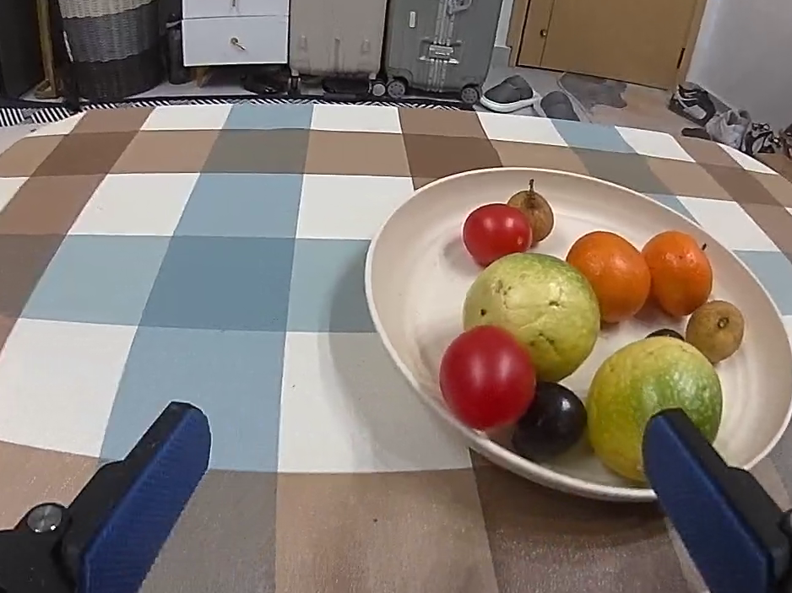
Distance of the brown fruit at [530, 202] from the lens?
about 10.1 inches
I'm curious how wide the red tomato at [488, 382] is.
about 1.1 inches
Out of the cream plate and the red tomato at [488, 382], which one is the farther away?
the cream plate
